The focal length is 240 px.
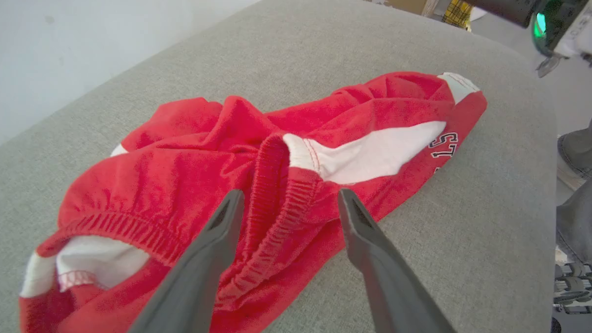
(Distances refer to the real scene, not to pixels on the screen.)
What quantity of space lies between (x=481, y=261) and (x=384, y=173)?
87 millimetres

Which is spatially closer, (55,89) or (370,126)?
(370,126)

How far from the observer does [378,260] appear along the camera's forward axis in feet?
0.231

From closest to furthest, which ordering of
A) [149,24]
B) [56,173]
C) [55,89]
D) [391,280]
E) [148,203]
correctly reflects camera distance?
[391,280] → [148,203] → [56,173] → [55,89] → [149,24]

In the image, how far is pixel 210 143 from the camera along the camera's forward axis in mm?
154

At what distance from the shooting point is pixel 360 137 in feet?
0.537

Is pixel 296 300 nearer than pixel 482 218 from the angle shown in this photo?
Yes

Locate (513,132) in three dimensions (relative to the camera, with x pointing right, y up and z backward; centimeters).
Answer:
(21.7, 3.4, -23.3)

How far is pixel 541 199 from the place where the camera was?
191mm

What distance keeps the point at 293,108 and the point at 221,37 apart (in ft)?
0.755

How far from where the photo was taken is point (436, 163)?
0.613 ft

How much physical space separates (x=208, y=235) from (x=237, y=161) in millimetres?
77

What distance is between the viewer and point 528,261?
0.161 meters

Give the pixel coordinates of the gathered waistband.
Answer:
[277, 201]

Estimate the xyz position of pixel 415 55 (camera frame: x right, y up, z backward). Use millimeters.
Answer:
(156, 146, -312)

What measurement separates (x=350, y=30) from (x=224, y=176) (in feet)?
1.069

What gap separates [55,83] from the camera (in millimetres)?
330

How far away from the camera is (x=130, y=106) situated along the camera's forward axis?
0.237 metres
